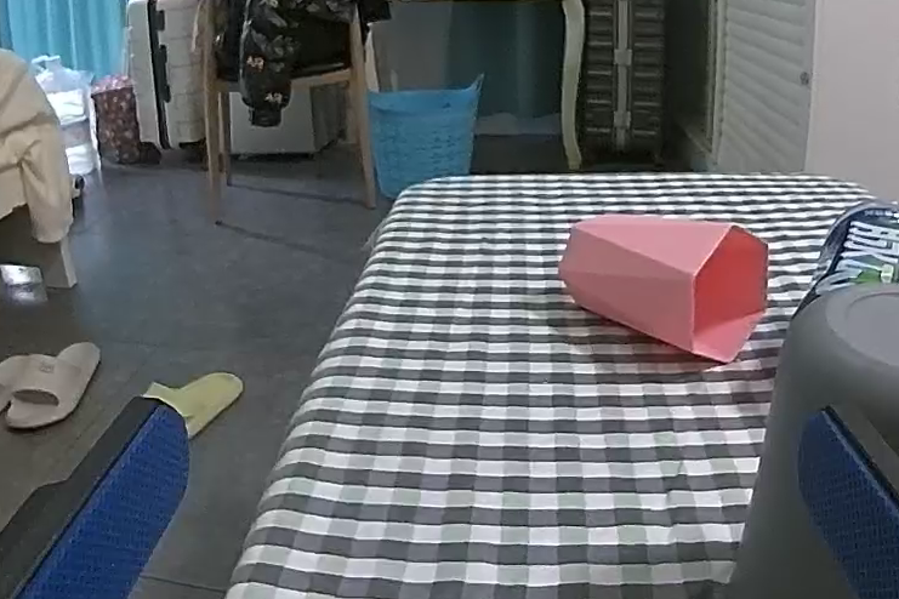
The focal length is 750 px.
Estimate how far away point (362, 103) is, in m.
2.089
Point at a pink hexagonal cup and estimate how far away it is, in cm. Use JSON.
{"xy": [683, 281], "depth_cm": 32.3}
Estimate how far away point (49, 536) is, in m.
0.069
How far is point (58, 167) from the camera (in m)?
1.500
